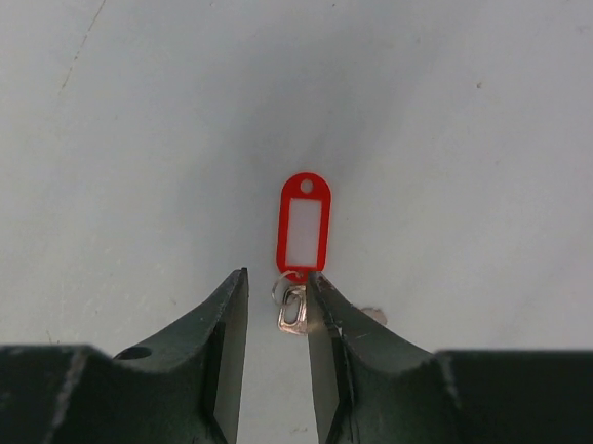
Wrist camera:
depth at the red tag at (x=303, y=230) = 19.0 cm
the red tag at (x=303, y=230) width, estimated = 2.3 cm
object length the red tag at (x=303, y=230) = 5.2 cm
